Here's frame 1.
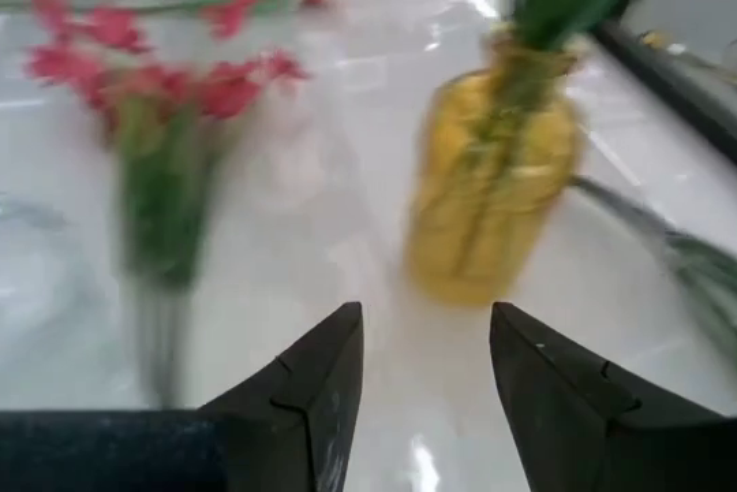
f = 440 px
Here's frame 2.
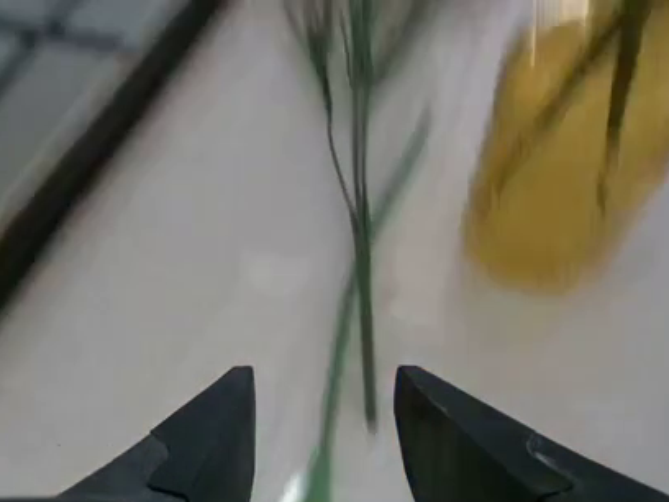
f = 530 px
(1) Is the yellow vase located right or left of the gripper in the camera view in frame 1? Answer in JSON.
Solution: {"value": "right"}
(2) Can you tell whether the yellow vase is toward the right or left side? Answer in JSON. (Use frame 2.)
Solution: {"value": "right"}
